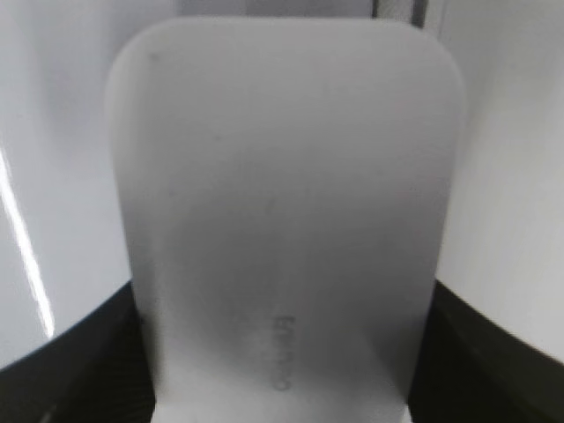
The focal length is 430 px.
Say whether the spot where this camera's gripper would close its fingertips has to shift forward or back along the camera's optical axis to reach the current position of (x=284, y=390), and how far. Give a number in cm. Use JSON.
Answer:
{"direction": "back", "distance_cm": 2.3}

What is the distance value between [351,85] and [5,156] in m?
0.118

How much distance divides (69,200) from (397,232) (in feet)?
0.367

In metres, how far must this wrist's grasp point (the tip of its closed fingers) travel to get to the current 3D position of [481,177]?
0.078

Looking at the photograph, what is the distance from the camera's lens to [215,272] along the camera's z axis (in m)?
0.084

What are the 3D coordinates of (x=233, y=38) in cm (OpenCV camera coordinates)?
(-0.8, -2.5, 6.9)

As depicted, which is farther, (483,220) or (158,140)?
(483,220)

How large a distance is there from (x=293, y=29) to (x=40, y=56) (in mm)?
89

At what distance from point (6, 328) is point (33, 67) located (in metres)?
0.108

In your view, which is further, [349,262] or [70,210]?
[70,210]

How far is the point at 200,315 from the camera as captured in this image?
0.088m

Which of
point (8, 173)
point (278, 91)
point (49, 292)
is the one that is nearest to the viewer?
point (278, 91)

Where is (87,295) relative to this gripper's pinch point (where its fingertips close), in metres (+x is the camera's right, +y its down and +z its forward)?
(-0.073, 0.012, 0.043)

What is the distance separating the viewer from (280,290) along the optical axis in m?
0.085

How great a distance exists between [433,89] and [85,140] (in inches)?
4.17

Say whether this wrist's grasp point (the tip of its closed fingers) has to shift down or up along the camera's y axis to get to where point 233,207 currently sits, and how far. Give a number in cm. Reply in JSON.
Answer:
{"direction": "up", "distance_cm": 2.3}

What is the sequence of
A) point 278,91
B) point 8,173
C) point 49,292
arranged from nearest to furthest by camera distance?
point 278,91, point 8,173, point 49,292

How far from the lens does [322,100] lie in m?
0.071

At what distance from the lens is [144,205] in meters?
0.079

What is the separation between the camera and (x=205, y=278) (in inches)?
3.32

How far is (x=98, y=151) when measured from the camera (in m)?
0.136

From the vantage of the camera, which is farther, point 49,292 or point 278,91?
point 49,292

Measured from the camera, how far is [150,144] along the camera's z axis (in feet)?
0.244

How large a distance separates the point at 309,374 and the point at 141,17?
0.329ft

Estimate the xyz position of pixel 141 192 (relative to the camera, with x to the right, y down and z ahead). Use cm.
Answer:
(-2.6, -0.1, 7.8)

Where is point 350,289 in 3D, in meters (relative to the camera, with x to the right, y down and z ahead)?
(0.013, 0.019, 0.086)

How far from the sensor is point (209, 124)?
73 millimetres
